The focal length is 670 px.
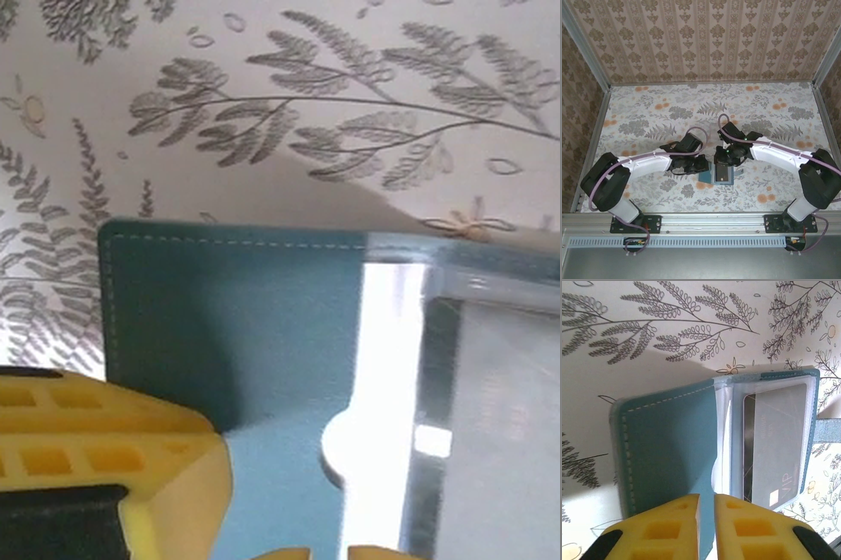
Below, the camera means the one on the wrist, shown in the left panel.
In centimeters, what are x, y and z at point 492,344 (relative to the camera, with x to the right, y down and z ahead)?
(4.3, 1.3, 13.4)

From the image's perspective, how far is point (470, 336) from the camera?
0.136 meters

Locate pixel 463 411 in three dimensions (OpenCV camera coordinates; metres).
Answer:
(0.039, 0.028, 0.140)

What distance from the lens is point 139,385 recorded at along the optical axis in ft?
0.516

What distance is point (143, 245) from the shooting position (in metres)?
0.149

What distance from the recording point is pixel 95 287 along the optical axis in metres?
0.204

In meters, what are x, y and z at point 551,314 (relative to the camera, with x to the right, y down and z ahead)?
(0.054, 0.007, 0.128)

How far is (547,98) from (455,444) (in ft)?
0.243

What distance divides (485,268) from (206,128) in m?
0.077

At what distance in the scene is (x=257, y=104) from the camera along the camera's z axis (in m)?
0.161

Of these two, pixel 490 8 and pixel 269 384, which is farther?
pixel 269 384

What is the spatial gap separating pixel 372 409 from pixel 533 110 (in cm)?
7.3

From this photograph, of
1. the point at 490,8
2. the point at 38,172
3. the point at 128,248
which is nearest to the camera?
the point at 490,8

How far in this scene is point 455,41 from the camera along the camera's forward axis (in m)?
0.135

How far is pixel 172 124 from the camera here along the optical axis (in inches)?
6.90

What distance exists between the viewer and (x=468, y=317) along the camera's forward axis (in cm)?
13.6

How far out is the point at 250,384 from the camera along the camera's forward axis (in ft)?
0.497

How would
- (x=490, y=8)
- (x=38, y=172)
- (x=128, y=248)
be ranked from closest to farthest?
(x=490, y=8) < (x=128, y=248) < (x=38, y=172)

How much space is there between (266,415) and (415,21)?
0.298 feet

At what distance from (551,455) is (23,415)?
10.6cm

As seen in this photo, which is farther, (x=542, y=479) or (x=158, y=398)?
(x=158, y=398)

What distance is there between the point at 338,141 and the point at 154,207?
58mm
